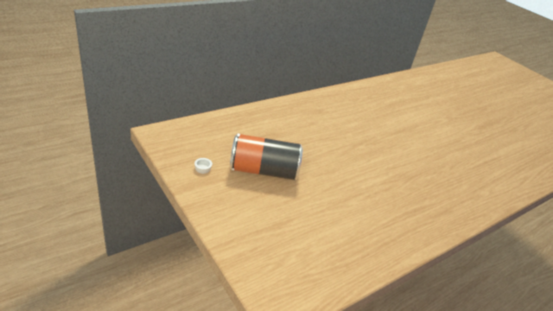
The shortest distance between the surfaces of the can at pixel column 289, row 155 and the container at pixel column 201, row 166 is 3 cm.
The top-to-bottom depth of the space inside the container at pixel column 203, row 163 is 1 cm.
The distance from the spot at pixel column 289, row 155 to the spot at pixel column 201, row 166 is 16 cm.
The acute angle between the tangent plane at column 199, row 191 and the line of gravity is 90 deg.
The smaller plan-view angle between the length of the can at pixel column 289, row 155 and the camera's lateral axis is 4 deg.
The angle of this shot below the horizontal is 37 deg.
